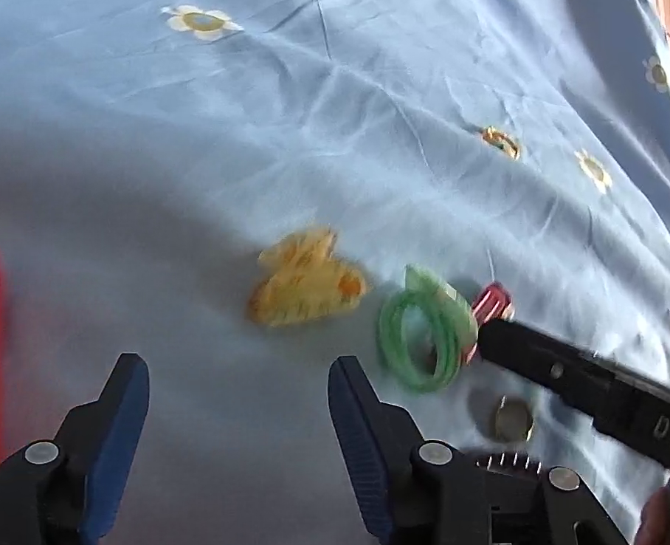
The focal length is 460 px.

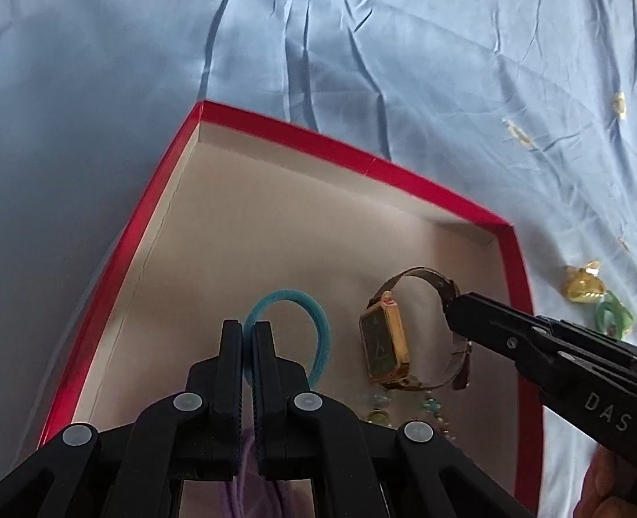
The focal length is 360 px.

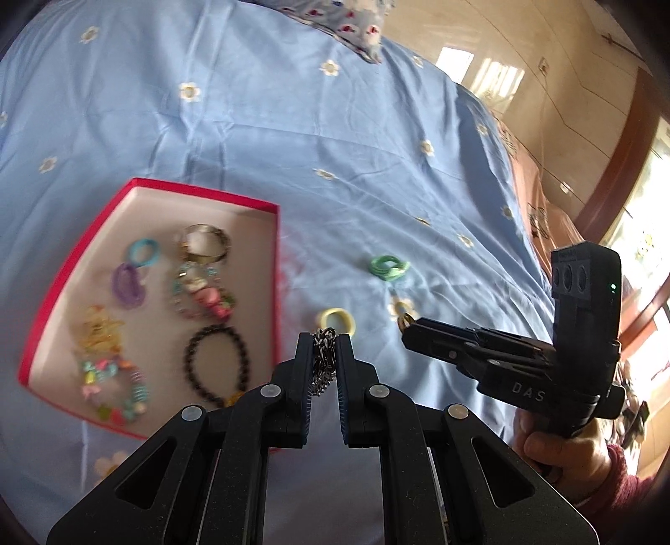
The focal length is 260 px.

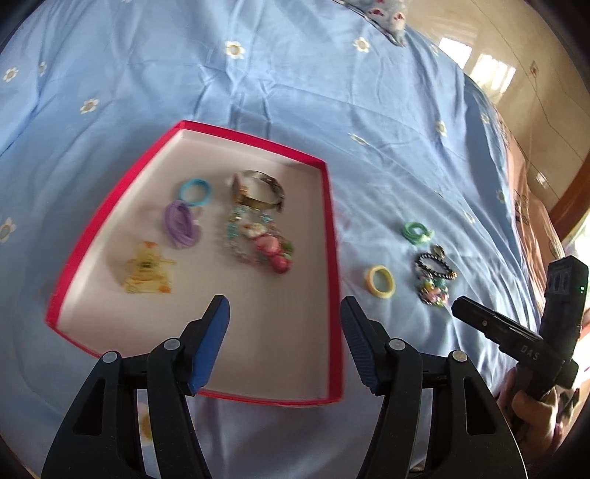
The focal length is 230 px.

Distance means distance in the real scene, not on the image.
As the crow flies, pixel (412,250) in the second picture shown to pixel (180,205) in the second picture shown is 126 mm.
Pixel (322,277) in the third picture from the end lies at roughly 167 mm from the camera.
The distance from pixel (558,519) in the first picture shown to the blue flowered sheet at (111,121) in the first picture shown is 209 mm.
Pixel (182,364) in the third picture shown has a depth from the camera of 173 mm.
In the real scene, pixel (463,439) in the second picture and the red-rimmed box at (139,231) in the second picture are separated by 177 mm, point to point.
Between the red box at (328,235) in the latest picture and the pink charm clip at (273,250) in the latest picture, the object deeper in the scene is the red box.
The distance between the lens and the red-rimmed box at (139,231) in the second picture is 122 mm.
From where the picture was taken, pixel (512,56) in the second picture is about 353 mm away.
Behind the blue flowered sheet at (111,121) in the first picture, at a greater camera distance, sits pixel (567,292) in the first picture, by 61 mm.
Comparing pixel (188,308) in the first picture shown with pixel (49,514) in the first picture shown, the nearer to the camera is pixel (49,514) in the first picture shown.
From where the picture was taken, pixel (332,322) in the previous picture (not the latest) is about 251 mm away.
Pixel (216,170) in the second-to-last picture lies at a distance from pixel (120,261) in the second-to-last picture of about 229 mm.
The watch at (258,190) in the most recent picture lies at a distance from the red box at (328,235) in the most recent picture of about 94 mm.
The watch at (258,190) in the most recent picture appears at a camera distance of 253 mm.
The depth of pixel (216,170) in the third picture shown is 371 mm.
